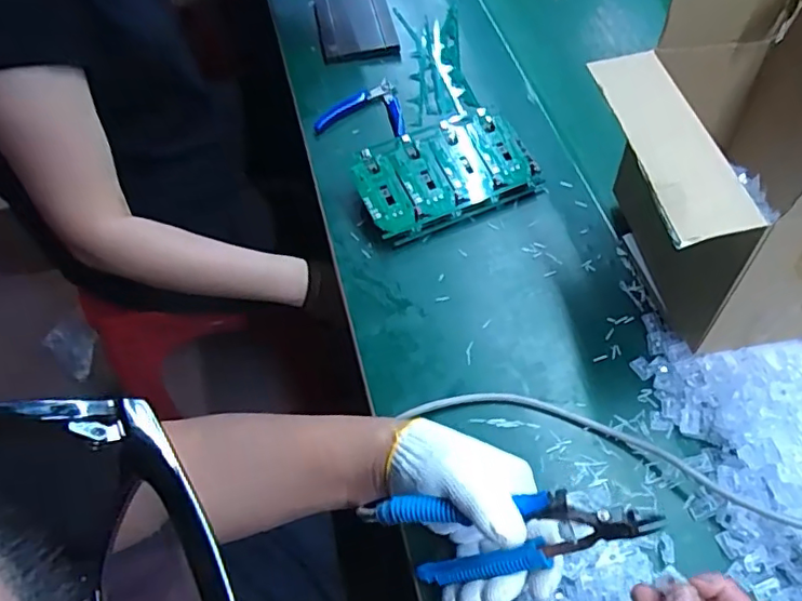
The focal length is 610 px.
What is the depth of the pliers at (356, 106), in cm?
72.5
